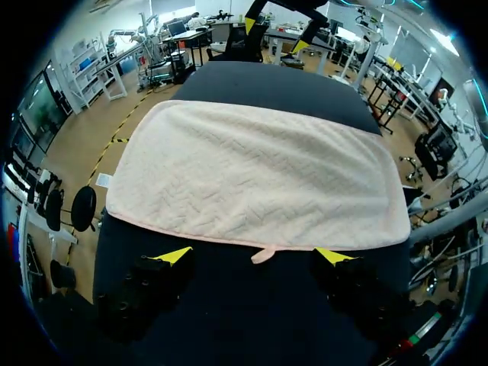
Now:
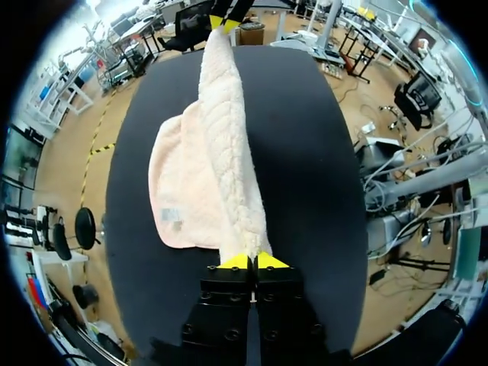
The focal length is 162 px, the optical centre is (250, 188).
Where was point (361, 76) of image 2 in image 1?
[385, 126]
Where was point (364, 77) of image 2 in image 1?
[388, 127]
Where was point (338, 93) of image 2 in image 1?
hidden
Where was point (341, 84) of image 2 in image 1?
hidden
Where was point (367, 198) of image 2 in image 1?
hidden
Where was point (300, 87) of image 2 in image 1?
[351, 114]
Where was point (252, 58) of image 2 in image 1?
[308, 80]
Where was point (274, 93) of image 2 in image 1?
[331, 113]
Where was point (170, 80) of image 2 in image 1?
[229, 77]
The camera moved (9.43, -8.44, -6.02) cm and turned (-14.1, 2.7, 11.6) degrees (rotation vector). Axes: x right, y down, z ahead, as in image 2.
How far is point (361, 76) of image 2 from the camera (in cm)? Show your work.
Same point in image 1: (385, 126)
Lens distortion: too large to triangulate
Depth by eye ≈ 138.9 cm
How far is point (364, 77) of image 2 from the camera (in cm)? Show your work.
Same point in image 1: (388, 127)
Lens distortion: too large to triangulate
Depth by eye ≈ 144.8 cm
